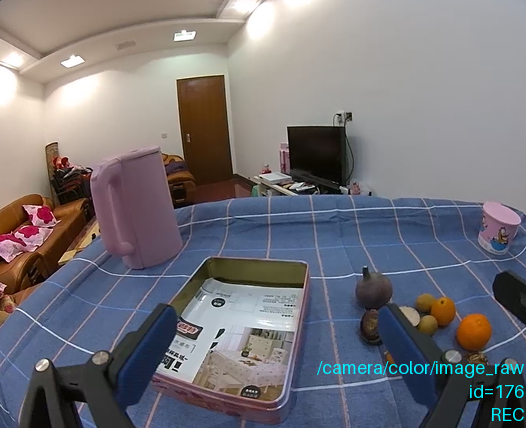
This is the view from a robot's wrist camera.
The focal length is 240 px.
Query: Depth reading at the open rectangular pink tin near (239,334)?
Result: Relative to the camera, the open rectangular pink tin near (239,334) sits at a depth of 0.254 m.
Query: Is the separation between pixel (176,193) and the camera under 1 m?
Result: no
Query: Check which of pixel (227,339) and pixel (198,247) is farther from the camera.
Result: Checking pixel (227,339) against pixel (198,247), the farther from the camera turns out to be pixel (198,247).
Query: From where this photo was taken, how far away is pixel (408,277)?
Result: The camera is separated from pixel (408,277) by 0.316 m.
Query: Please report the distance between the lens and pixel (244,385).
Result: The image puts pixel (244,385) at a depth of 0.188 m.
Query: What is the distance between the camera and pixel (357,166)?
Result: The z-distance from the camera to pixel (357,166) is 1.686 m.
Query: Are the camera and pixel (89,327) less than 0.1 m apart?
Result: no
